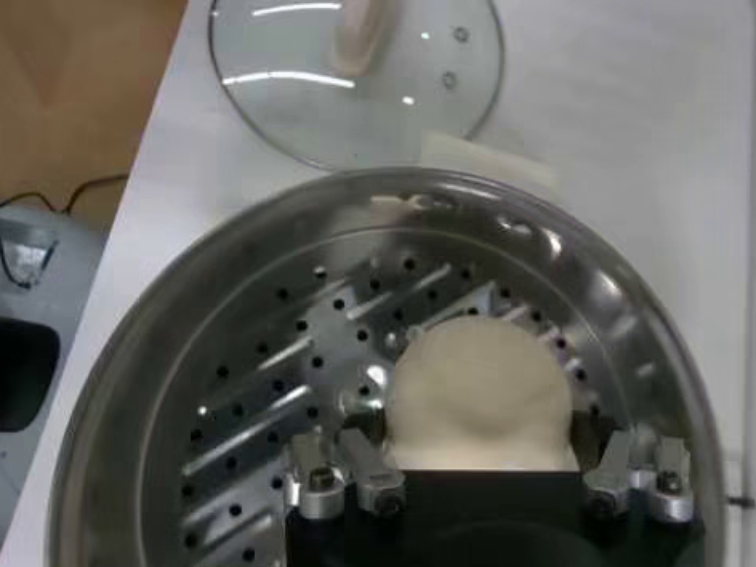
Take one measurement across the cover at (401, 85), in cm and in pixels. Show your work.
Real span ≈ 25.1 cm
Edges: (223, 85), (500, 85)
Apparent span = 500 - 223 = 277 px
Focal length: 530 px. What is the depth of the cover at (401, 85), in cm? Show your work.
Depth = focal length × real span / apparent span = 530 × 25.1 / 277 = 48.0 cm
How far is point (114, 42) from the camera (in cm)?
113.8
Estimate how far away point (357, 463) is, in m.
0.16
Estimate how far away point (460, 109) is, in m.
0.49
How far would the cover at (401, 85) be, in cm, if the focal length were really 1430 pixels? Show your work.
Depth = focal length × real span / apparent span = 1430 × 25.1 / 277 = 129.6 cm
